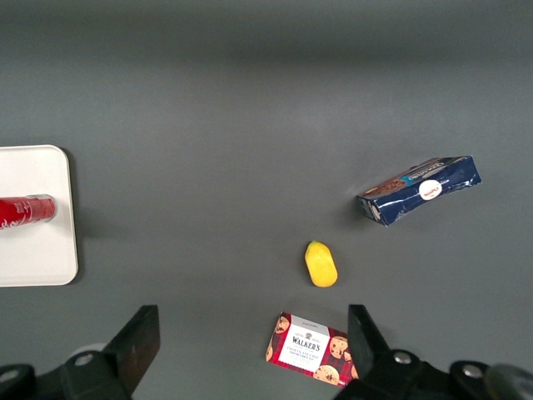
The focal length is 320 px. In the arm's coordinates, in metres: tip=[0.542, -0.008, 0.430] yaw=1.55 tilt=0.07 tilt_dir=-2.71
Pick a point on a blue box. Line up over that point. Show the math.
Blue box: at (437, 177)
Going straight down, the gripper lands at: (273, 214)
Offset right in the image ≈ 0.235 m
Offset up in the image ≈ 0.063 m
Image right, in the arm's axes = (cos(yaw), sin(yaw)) = (cos(1.55), sin(1.55)) = (0.021, 1.000)
Image up, in the arm's axes = (-sin(yaw), cos(yaw)) = (-1.000, 0.021)
Move = offset right * image right + offset up * image up = 0.235 * (0.021, 1.000) + 0.063 * (-1.000, 0.021) = (-0.058, 0.236) m
Target = tip + move = (0.542, -0.008) + (-0.058, 0.236) = (0.484, 0.228) m
Distance to move = sqrt((-0.058)^2 + 0.236^2) = 0.243 m
Lined up to begin with (within 0.02 m)? 0.243 >= 0.02, so no
